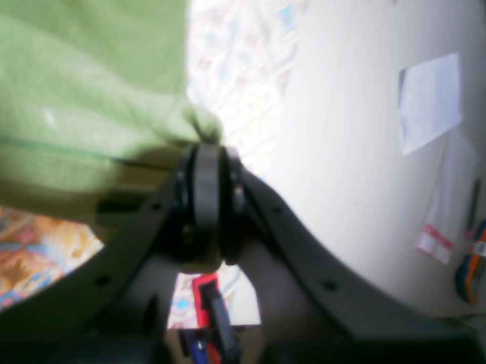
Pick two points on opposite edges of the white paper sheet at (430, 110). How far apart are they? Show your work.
Real size ≈ 14.4 cm
Edges: (429, 60), (431, 140)
Apparent size = sqrt((431 - 429)^2 + (140 - 60)^2) = 80 px
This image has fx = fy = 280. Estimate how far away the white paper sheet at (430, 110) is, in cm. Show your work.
Distance from the camera = focal length * real size / apparent size = 280 * 14.4 / 80 = 50.4 cm
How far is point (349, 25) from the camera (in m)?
0.366
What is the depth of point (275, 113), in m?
0.313
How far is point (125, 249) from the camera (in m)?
0.067
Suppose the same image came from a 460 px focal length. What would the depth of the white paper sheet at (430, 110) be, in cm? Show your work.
Distance from the camera = focal length * real size / apparent size = 460 * 14.4 / 80 = 82.8 cm
